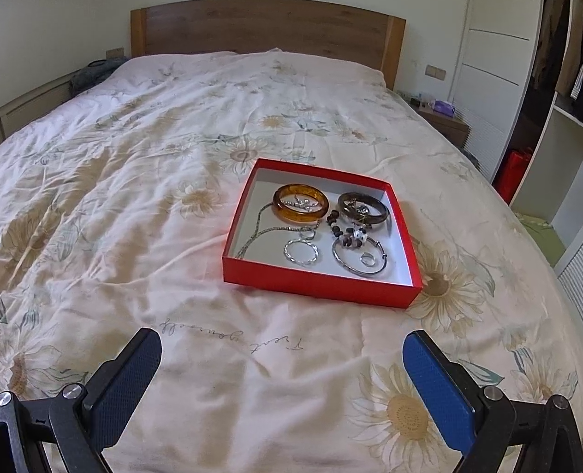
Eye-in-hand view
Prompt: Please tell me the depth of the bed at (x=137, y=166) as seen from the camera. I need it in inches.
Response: About 17.8 inches

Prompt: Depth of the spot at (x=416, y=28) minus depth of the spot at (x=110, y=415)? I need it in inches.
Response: About 54.6 inches

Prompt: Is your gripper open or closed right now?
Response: It's open.

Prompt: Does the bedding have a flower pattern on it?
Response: Yes, it has printed flowers.

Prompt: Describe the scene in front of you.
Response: You are facing a bed with a pale, flower-patterned cover and a wooden headboard. A shallow red-rimmed box with a white inside sits on the bed, holding bangles and other jewellery. To the right are a small bedside table and an open closet, and your two black gripper fingers show at the bottom of the view.

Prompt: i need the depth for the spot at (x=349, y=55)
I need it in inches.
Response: About 62.5 inches

